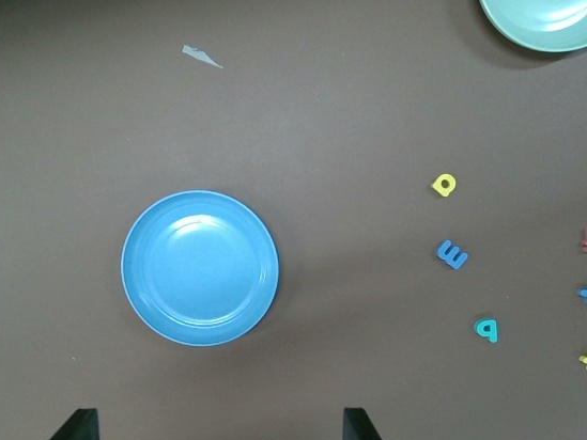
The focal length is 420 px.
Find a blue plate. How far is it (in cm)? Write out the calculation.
Pixel: (198, 255)
Edge pixels: (175, 194), (224, 342)
Size in the image = √((224 − 175)² + (342 − 194)²) = 156 px
Physical size ≈ 19.7 cm
Depth = focal length × physical size / size in the image = 420 × 19.7 / 156 = 53.0 cm
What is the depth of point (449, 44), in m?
0.50
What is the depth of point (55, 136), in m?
0.53
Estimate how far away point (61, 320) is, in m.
0.56
